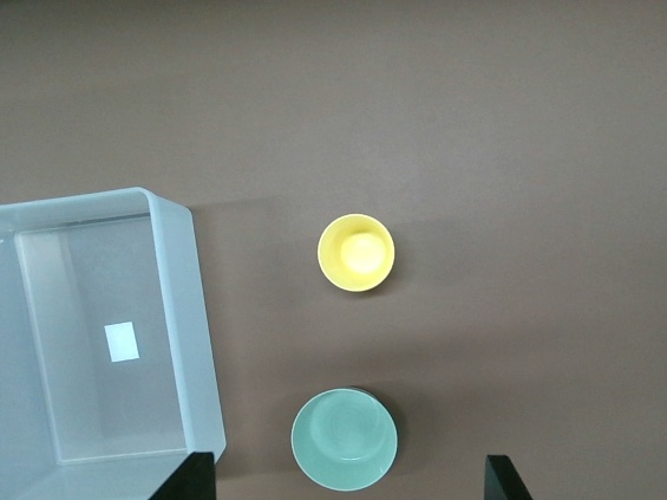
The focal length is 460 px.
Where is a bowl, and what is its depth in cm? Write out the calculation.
Pixel: (344, 441)
Edges: (291, 439), (398, 439)
Apparent size = 398 - 291 = 107 px
True size ≈ 12.4 cm
Depth = focal length × true size / apparent size = 460 × 12.4 / 107 = 53.3 cm
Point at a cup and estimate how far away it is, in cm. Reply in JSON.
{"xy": [355, 251], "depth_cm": 53.5}
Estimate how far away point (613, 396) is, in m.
0.538
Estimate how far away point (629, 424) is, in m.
0.541
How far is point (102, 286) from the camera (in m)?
0.553
